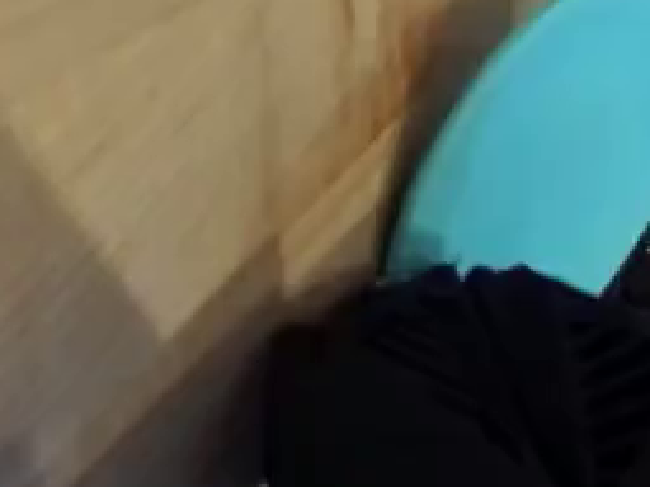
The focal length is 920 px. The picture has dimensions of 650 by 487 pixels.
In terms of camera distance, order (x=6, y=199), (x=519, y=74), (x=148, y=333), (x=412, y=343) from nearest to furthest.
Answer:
1. (x=6, y=199)
2. (x=148, y=333)
3. (x=412, y=343)
4. (x=519, y=74)

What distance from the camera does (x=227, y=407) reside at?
14.9 cm

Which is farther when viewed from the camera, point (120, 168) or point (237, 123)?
point (237, 123)

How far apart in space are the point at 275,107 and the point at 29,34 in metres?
0.054

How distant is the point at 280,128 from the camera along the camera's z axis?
138 mm

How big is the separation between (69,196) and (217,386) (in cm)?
5.3

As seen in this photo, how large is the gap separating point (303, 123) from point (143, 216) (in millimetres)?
41

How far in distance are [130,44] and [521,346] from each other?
0.097 meters

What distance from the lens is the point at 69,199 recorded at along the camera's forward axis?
0.318ft

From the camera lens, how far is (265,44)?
0.414 ft

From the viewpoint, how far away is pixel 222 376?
0.466 feet

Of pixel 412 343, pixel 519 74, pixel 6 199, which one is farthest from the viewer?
pixel 519 74

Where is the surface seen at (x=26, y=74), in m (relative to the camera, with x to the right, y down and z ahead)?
(-0.028, -0.016, 0.086)

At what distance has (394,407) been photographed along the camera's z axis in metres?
0.148

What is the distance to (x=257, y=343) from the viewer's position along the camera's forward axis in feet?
0.488

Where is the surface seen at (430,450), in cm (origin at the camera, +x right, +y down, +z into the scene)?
(1.6, 3.1, 14.2)

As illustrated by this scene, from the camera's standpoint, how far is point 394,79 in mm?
175

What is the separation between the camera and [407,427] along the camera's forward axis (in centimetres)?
14.5

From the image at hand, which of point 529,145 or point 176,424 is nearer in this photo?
point 176,424

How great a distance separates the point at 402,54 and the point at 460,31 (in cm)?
2.9

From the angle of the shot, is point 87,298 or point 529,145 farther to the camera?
point 529,145

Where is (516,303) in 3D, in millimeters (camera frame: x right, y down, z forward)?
(35, 11, 175)

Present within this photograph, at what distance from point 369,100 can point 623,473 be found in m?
0.075
